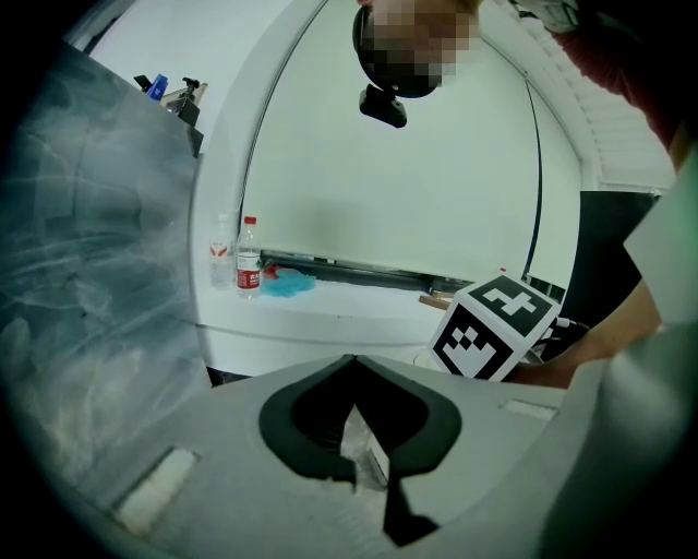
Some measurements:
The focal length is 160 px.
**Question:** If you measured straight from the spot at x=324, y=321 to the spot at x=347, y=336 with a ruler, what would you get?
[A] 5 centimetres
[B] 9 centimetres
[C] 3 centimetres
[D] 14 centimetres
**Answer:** [B] 9 centimetres

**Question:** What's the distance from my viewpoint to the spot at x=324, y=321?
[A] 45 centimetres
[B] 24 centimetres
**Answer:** [A] 45 centimetres

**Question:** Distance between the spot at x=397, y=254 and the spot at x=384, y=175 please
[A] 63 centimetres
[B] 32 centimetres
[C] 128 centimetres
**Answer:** [B] 32 centimetres

